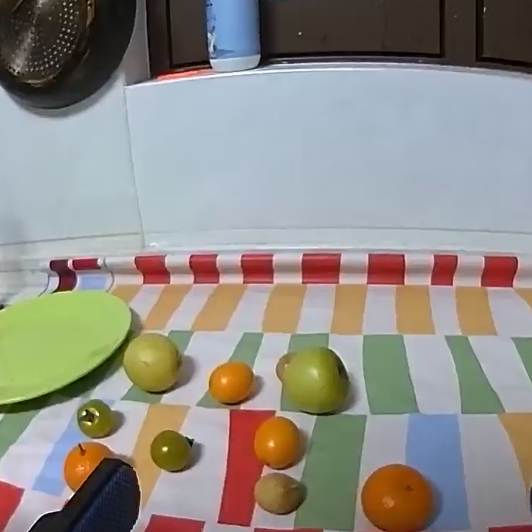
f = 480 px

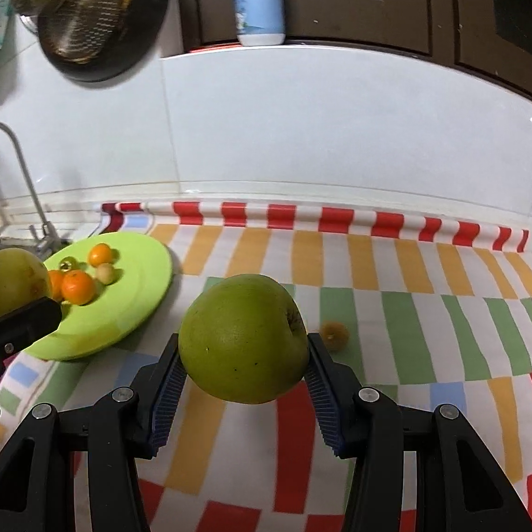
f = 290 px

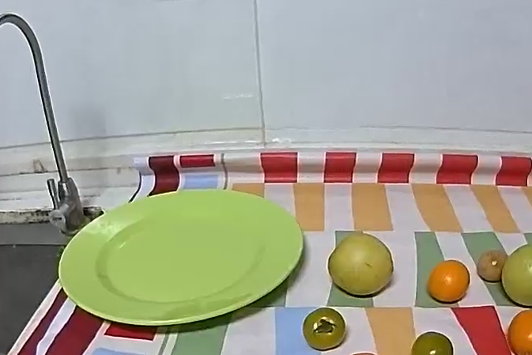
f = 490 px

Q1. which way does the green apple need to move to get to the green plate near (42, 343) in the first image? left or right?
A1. left

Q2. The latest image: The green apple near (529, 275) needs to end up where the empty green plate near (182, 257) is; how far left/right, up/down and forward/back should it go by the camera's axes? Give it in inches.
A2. left: 11, up: 0, forward: 4

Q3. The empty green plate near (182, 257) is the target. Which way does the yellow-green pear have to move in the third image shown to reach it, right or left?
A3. left

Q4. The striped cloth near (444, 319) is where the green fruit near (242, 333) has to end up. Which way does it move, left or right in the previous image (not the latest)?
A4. right

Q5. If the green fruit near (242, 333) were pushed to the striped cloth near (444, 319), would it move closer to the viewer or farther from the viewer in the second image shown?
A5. farther

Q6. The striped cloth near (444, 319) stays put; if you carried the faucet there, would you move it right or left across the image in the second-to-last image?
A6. right

